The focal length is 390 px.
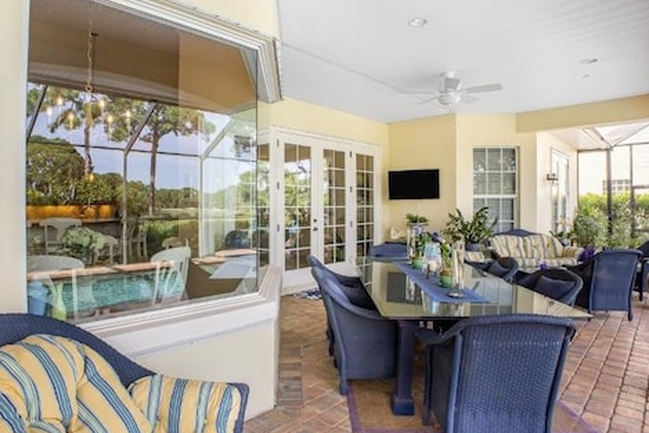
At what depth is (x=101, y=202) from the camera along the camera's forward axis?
199 inches

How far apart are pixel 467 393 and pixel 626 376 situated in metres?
2.14

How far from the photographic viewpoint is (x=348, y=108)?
6573 mm

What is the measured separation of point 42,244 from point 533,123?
7389mm

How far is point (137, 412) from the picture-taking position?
155cm

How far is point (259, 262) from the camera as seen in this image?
3376 mm

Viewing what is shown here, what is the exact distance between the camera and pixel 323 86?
5.37 meters

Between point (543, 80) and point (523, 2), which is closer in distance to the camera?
point (523, 2)

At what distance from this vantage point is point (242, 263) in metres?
3.18

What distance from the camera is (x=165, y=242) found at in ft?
13.0

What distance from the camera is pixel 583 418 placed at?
2729 mm

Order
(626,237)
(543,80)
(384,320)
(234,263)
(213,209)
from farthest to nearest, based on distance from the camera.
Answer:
(626,237), (543,80), (213,209), (234,263), (384,320)

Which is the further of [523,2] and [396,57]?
[396,57]

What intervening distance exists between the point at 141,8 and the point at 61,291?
1629mm

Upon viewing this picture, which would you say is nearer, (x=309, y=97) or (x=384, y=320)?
(x=384, y=320)

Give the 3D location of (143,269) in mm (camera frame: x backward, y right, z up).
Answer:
(-2964, -1427, -409)

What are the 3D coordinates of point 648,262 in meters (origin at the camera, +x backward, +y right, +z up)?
(-5.78, 4.28, -0.59)

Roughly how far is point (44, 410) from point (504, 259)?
4.53m

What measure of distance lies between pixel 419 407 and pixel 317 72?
3.74m

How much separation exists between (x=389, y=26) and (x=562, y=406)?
3.25m

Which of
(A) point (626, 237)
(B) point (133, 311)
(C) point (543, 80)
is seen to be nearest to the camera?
(B) point (133, 311)

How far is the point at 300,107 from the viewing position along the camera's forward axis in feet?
19.6

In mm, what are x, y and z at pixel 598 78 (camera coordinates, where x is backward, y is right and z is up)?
(-5367, 3490, 1800)
